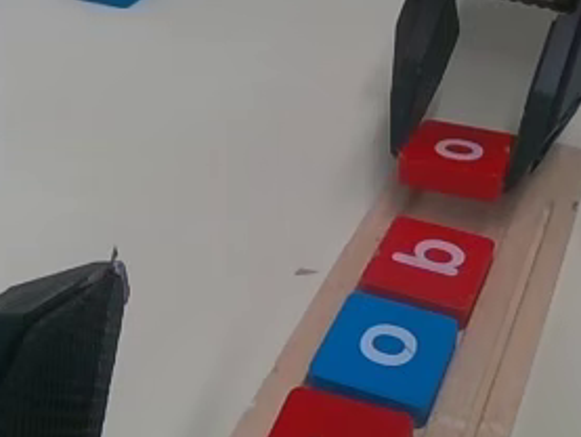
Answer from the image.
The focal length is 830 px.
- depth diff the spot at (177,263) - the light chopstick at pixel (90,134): No light chopstick visible.
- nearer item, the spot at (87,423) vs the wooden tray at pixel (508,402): The spot at (87,423).
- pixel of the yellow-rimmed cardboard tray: No yellow-rimmed cardboard tray in view.
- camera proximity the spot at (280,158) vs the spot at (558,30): The spot at (558,30).
